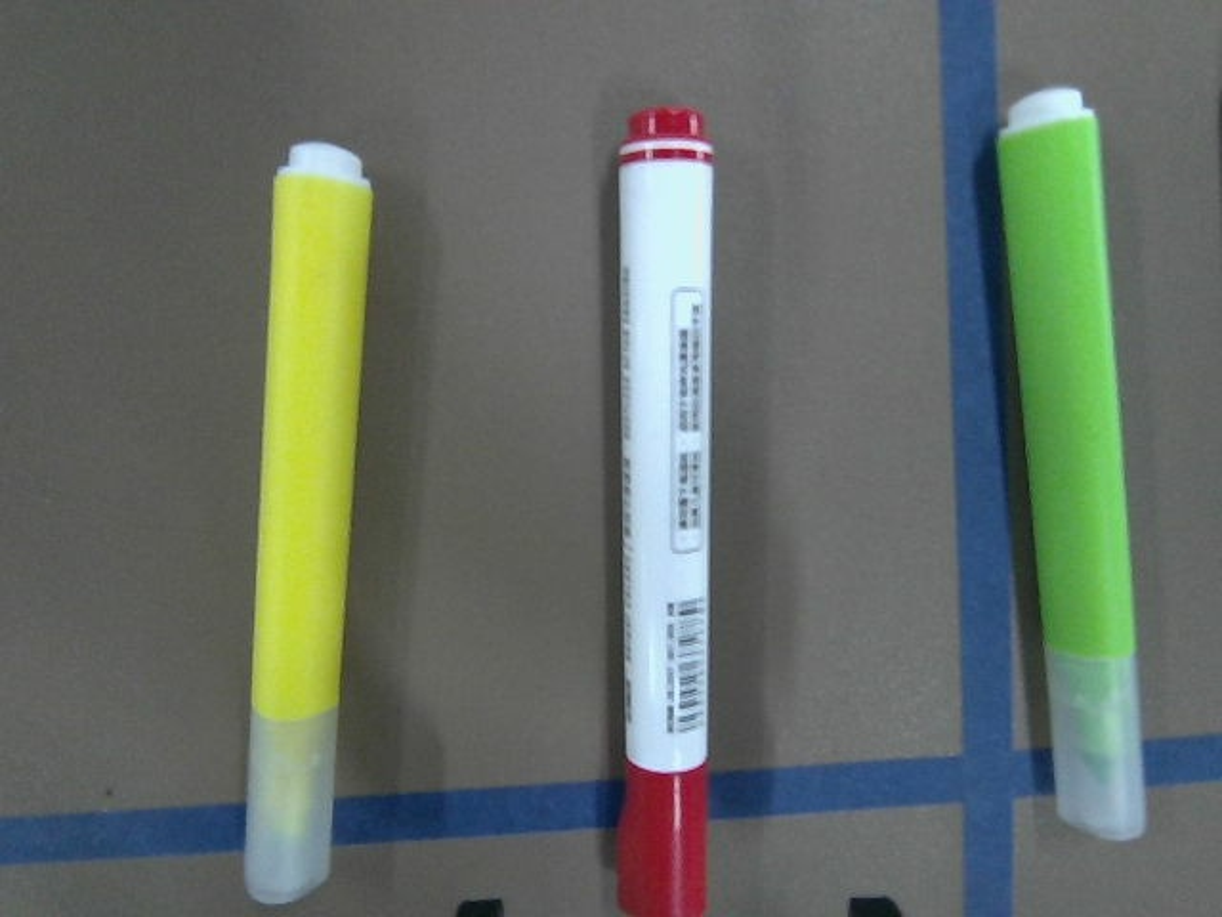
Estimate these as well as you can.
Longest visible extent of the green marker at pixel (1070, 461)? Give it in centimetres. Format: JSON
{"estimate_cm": 13.2}
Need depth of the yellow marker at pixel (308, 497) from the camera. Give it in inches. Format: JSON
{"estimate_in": 5.9}
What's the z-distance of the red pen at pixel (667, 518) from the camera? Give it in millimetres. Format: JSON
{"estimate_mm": 149}
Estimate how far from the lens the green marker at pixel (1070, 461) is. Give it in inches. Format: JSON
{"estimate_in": 6.0}
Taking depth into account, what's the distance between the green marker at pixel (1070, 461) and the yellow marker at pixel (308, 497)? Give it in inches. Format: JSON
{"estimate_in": 5.1}
